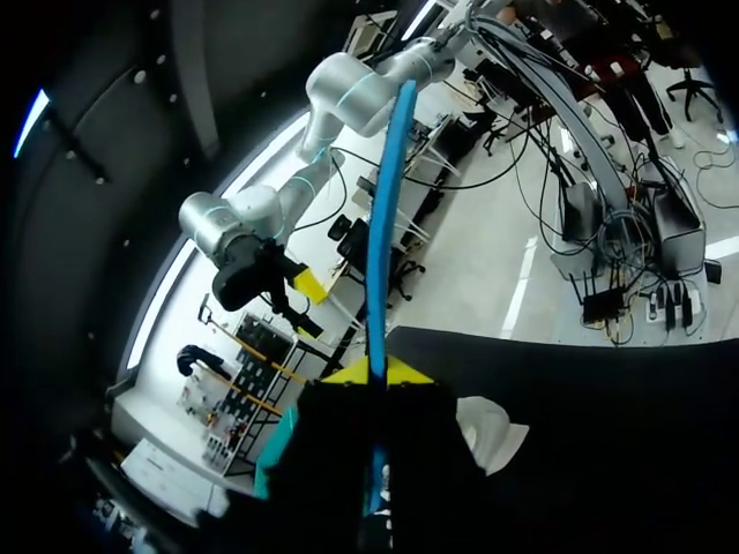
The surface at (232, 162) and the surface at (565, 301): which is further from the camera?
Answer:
The surface at (232, 162)
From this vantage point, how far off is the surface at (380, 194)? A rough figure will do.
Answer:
9 cm
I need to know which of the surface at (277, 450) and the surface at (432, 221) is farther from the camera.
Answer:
The surface at (432, 221)
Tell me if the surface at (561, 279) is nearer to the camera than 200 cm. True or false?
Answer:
True
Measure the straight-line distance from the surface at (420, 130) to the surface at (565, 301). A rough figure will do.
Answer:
411 cm
